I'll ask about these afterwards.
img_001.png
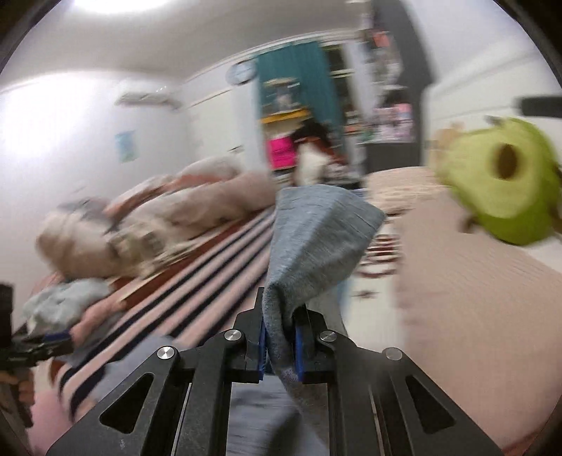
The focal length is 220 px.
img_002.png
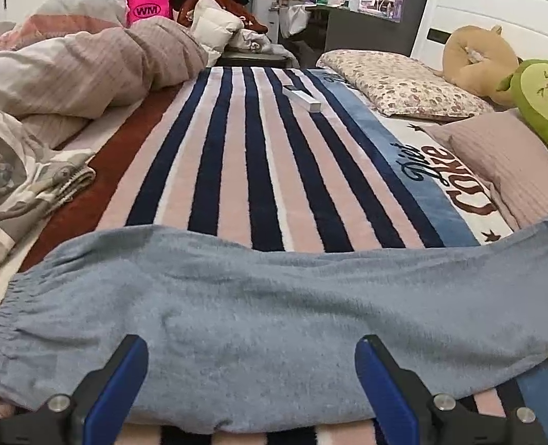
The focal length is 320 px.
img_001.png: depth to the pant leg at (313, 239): 0.09 m
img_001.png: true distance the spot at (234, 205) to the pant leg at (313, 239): 0.88 m
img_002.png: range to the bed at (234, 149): 0.48 m
